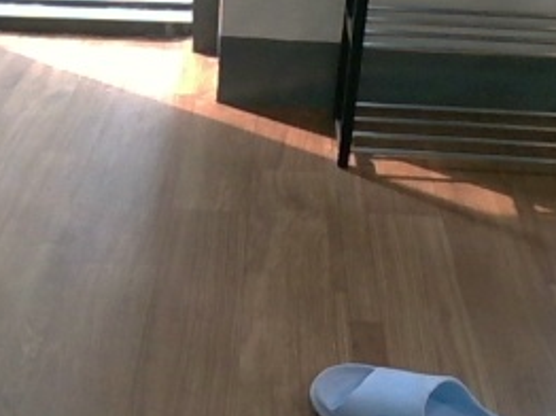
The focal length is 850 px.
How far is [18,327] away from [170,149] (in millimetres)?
486

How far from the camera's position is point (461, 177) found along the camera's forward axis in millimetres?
1278

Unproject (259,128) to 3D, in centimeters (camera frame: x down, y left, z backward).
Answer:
(-12.8, 3.1, -140.2)

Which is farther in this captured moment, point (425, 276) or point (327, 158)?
point (327, 158)

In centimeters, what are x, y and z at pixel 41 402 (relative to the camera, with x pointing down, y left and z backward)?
(19.2, 23.4, -81.2)

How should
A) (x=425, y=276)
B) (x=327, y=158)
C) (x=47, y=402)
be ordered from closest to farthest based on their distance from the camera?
(x=47, y=402)
(x=425, y=276)
(x=327, y=158)

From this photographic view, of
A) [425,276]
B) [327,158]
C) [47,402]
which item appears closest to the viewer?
[47,402]

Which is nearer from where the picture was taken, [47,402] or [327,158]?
[47,402]

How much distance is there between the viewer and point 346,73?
1.284m

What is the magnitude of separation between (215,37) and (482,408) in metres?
1.114

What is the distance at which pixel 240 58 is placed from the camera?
1.419 metres

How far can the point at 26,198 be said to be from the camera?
117.9 cm

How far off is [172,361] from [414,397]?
10.15 inches

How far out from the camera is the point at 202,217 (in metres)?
1.143

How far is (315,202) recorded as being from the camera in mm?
1190

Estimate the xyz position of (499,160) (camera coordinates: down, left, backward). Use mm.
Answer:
(-71, -340, -1337)

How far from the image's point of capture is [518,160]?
4.375 ft

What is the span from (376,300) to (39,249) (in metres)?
0.426

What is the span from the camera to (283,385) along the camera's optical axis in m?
0.853

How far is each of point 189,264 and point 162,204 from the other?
0.158 m

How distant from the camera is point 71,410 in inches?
31.58

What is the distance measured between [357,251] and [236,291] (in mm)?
178
